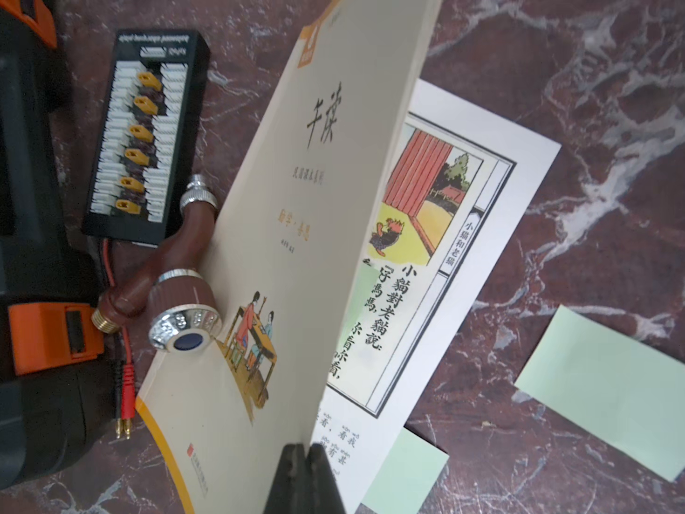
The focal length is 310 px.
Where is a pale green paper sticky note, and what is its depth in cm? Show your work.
Position in the image: (620, 389)
Endpoints: (595, 436), (647, 346)
Size in pixels = √((647 - 595)² + (436 - 346)²) = 104 px
Real size ≈ 5.3 cm
Depth = focal length × real size / size in pixels = 310 × 5.3 / 104 = 15.8 cm
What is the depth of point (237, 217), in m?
0.198
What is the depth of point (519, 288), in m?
0.185
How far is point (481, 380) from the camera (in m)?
0.186
